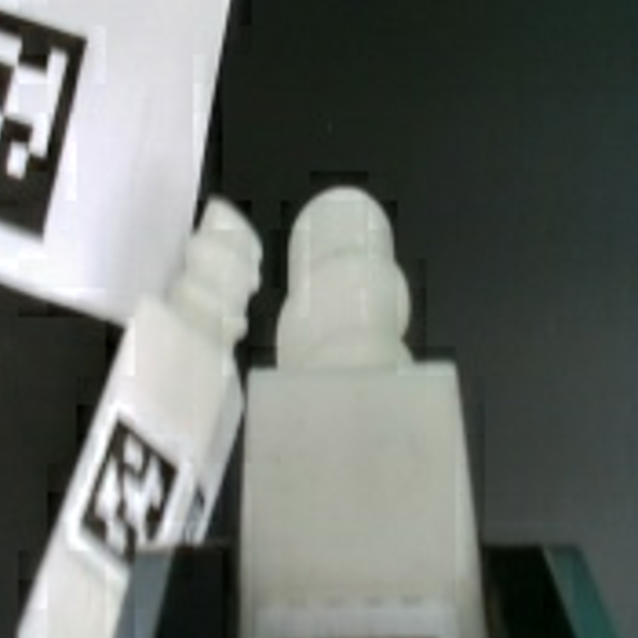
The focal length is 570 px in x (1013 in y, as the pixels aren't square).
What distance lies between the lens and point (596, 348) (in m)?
0.201

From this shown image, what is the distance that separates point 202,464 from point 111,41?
0.358ft

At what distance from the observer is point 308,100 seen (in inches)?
8.43

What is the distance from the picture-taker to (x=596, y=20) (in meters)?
0.225

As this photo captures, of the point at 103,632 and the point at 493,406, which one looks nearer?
the point at 103,632

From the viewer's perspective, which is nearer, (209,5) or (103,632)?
(103,632)

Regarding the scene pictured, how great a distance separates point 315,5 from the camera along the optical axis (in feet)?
0.729

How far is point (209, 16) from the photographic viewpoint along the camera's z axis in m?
0.219

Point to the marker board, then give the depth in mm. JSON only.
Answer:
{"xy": [30, 63], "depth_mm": 212}

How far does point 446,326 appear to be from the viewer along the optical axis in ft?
0.656

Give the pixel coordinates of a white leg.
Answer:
[359, 428]

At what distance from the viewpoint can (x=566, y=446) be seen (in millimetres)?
194

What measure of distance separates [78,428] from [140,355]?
0.040 meters

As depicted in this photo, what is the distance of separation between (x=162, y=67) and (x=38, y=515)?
3.85 inches

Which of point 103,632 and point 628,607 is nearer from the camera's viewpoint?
point 103,632

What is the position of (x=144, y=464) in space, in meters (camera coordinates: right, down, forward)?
(-0.048, 0.022, 0.159)

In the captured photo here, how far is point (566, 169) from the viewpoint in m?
0.213

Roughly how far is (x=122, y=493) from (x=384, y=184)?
0.108 meters

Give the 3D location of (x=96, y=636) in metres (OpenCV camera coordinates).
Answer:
(-0.057, 0.046, 0.150)
